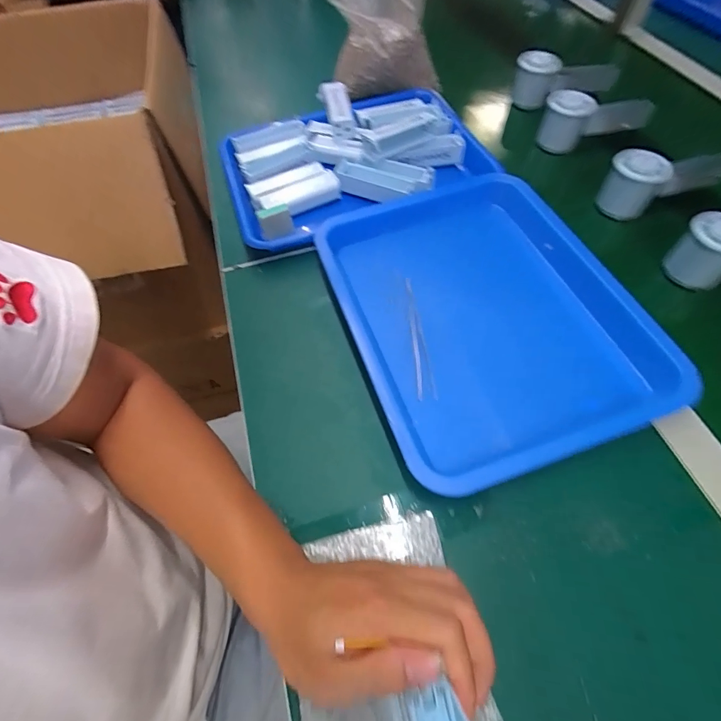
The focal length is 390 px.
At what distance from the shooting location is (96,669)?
0.23m

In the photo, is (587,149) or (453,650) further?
(587,149)

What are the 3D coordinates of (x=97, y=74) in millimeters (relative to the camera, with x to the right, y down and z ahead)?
(-474, -515, 697)

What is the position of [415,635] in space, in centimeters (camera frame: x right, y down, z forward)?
(2.9, 14.5, 20.5)

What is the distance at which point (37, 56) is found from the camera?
679 millimetres

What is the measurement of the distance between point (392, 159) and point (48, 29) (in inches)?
26.47

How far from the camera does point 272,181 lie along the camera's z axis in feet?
1.63

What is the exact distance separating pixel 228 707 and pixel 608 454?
16.19 inches

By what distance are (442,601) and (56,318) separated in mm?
295

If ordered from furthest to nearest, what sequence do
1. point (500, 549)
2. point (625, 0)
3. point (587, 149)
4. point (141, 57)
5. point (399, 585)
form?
point (625, 0) → point (141, 57) → point (587, 149) → point (500, 549) → point (399, 585)

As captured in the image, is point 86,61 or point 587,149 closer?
point 587,149

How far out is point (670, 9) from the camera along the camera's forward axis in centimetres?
74.7

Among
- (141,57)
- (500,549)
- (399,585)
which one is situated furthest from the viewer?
(141,57)

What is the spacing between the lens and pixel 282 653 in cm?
22.0

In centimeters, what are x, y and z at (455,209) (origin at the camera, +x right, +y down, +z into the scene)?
(11.2, -17.8, 45.7)

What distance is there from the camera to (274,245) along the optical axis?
45.3 cm

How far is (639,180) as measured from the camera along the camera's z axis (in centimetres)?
44.5

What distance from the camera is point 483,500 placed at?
0.31 m

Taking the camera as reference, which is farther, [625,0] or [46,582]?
[625,0]

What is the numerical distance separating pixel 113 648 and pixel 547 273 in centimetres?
49.3

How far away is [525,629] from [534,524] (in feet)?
0.23

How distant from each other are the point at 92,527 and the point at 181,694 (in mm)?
156

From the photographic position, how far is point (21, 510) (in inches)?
8.07
